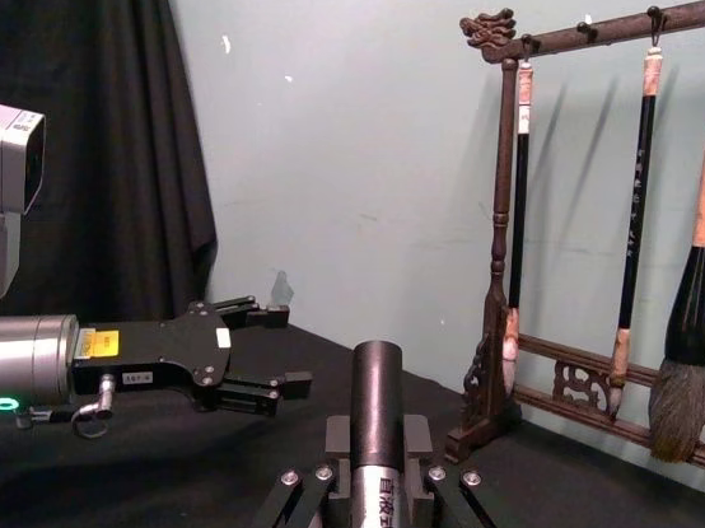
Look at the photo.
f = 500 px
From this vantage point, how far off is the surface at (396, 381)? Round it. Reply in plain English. It's about 7 inches away.
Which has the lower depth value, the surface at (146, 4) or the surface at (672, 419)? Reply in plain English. Should be the surface at (672, 419).
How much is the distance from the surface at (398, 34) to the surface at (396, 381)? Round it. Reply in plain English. Somewhere around 19 inches.
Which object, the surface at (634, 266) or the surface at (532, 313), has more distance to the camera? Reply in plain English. The surface at (532, 313) sits farther back.
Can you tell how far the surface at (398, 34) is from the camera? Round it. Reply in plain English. 22 inches or so.
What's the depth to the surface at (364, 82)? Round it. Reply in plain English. Close to 24 inches.
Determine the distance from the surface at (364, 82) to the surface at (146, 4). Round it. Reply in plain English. About 21 inches.
